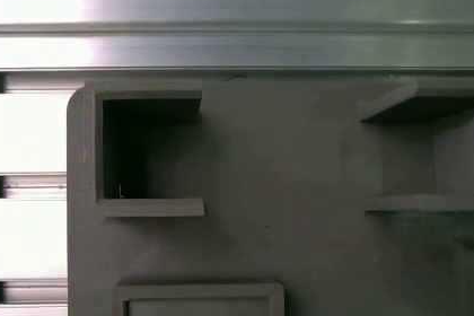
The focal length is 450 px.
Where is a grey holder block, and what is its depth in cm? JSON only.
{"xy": [453, 135], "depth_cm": 15.1}
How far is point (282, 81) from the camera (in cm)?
17.0
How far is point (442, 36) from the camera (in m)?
0.174
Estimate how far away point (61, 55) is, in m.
0.171
